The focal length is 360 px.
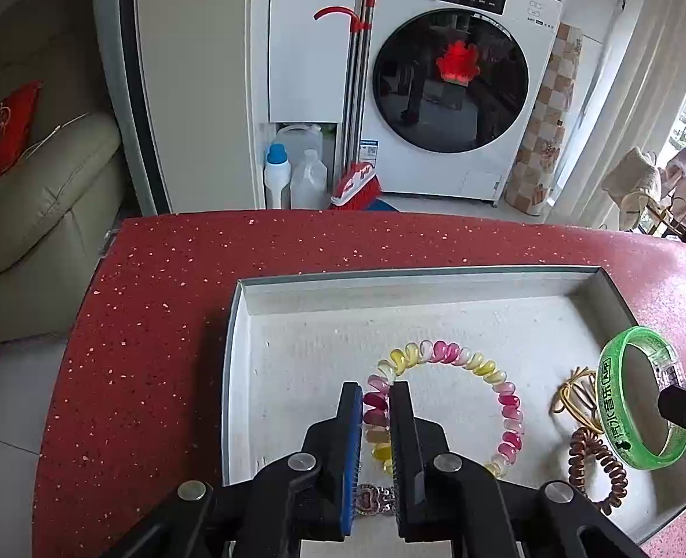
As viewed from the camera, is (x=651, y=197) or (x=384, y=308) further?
(x=651, y=197)

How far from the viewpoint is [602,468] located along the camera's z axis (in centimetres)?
16.5

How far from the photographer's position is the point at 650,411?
18.1cm

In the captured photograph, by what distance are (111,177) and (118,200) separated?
8.9cm

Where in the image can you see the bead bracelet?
(510,409)

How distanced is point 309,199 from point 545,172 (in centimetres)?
91.8

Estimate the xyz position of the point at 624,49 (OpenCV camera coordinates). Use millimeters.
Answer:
(1050, -933, 843)

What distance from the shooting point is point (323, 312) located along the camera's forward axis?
0.812 ft

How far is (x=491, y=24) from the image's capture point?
2.584 feet

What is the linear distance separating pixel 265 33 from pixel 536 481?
1.11 m

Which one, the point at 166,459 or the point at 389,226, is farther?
the point at 389,226

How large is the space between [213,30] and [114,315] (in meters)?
0.66

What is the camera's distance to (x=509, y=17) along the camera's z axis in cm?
76.1

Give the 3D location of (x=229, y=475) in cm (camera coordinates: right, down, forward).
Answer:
(-5.6, 9.1, 14.5)

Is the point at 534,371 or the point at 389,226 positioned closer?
the point at 534,371

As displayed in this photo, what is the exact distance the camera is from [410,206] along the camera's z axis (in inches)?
49.71

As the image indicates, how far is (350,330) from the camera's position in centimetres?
23.9

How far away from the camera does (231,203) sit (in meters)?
0.94
